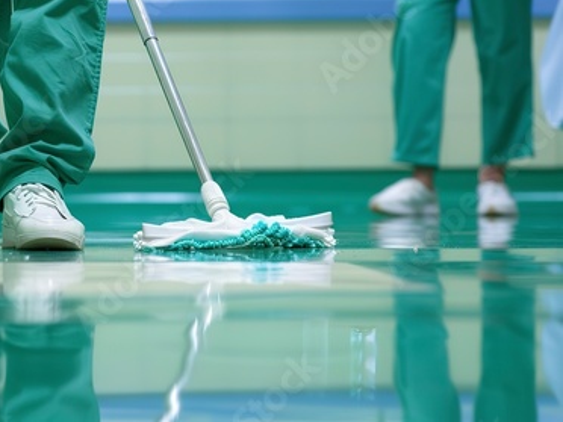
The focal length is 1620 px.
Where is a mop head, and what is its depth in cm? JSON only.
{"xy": [238, 233], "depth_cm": 242.1}
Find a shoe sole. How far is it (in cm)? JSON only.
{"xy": [44, 242], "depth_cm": 241.5}
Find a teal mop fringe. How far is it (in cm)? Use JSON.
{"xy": [251, 239], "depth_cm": 242.4}
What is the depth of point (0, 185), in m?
2.531
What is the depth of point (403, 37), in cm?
396.3
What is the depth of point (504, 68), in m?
3.935
